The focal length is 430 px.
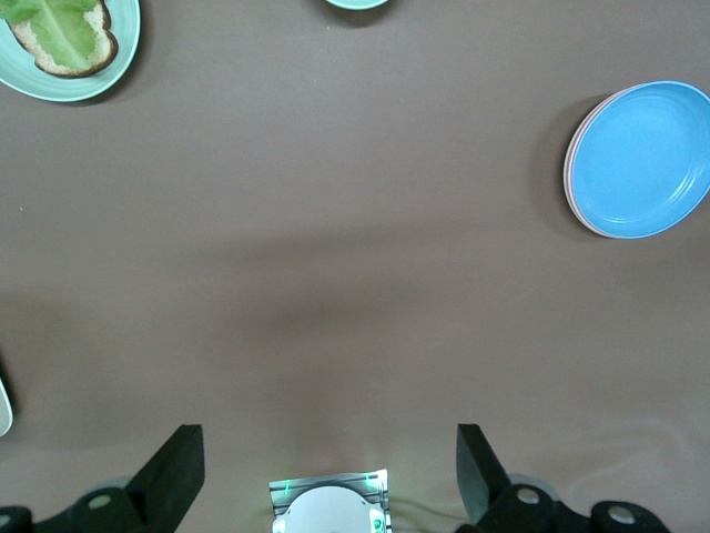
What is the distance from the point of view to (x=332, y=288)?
60.6 cm

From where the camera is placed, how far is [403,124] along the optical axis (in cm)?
54.7

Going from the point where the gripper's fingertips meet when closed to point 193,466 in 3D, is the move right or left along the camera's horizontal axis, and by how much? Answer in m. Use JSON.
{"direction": "left", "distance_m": 0.045}

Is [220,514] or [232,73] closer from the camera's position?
[232,73]

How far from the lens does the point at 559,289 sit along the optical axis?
63.4cm

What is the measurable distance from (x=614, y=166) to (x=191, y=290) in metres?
0.601

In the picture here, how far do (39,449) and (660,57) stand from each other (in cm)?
103.5

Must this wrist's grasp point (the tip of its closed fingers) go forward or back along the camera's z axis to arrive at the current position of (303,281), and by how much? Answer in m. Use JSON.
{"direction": "forward", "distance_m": 0.436}

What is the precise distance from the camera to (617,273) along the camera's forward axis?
634mm

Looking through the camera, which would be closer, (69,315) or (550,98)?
(550,98)

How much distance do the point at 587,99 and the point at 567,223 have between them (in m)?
0.164

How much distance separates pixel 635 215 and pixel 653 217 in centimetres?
2.7

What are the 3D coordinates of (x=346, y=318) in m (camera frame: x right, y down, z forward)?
(-0.017, 0.067, 0.622)

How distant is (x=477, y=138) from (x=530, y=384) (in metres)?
0.394

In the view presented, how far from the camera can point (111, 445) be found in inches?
26.02

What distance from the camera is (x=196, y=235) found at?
0.570 meters

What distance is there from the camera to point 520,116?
0.553 meters

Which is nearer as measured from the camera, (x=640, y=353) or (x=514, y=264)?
(x=514, y=264)

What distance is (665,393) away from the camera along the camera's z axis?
2.325 feet

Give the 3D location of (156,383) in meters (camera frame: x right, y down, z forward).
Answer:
(-0.299, 0.166, 0.633)

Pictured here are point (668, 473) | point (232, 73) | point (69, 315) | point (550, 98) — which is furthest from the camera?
point (668, 473)

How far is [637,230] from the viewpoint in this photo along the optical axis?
0.602 meters

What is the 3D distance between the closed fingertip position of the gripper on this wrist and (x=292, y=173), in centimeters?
44.0

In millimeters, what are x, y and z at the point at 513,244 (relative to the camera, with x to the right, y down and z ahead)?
(219, -38, 608)

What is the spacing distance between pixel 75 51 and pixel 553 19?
0.544m

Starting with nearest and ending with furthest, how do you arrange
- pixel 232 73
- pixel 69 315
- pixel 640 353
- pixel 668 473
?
pixel 232 73
pixel 69 315
pixel 640 353
pixel 668 473

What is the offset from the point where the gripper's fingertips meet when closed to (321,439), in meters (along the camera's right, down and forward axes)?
(-0.049, 0.205, 0.520)
